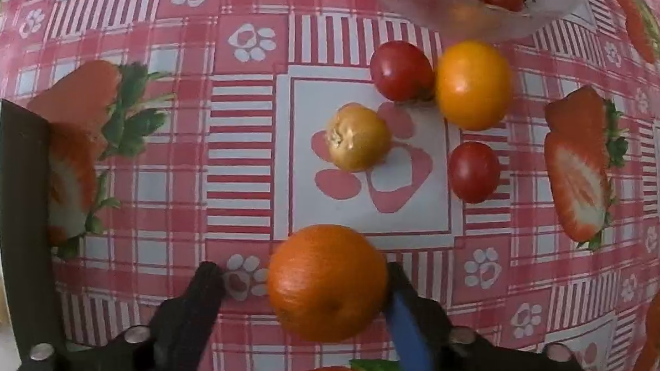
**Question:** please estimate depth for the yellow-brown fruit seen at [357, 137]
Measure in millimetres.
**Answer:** 114 mm

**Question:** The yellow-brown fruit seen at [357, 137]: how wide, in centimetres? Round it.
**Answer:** 2 cm

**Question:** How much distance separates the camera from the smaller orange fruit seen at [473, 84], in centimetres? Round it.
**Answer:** 11 cm

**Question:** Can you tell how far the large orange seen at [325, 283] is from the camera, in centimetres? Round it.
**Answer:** 9 cm

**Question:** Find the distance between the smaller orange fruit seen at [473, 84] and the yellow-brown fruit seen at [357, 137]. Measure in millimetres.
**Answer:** 47 mm

